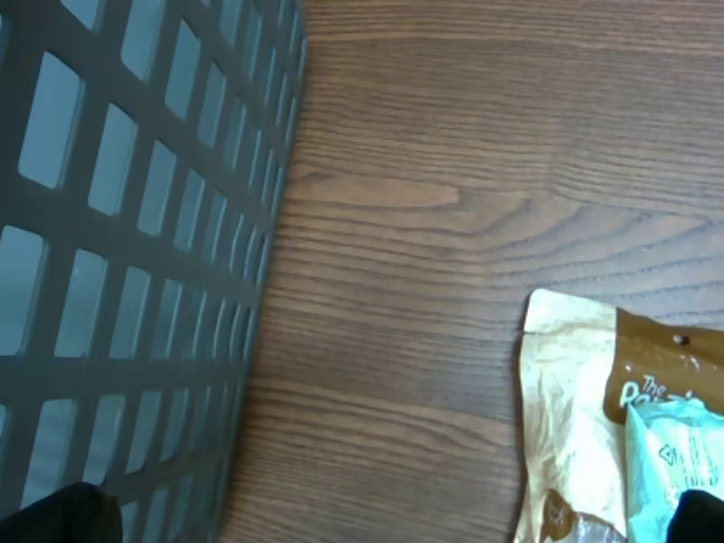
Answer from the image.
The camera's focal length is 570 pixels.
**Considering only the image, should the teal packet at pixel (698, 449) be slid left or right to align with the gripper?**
left

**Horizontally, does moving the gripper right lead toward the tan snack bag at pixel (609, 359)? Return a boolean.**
true

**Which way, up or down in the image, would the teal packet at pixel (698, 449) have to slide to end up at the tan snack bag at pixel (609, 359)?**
up

